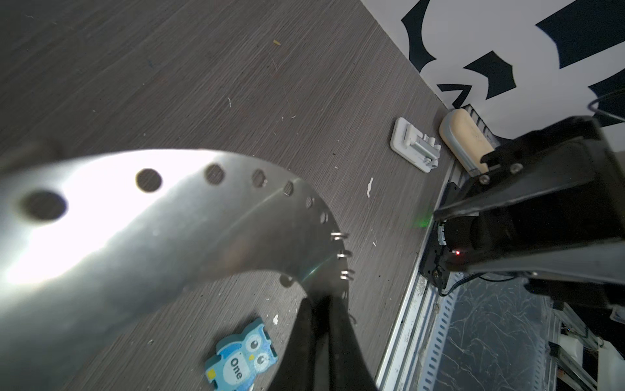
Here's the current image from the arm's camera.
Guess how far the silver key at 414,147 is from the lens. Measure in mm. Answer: 414 millimetres.
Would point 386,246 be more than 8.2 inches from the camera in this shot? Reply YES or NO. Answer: YES.
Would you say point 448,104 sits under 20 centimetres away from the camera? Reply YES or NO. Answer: NO.
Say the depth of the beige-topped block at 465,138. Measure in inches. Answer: 17.6 inches.
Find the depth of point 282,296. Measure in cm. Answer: 29.0 centimetres.
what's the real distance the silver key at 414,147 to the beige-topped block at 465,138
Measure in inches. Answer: 4.9 inches.
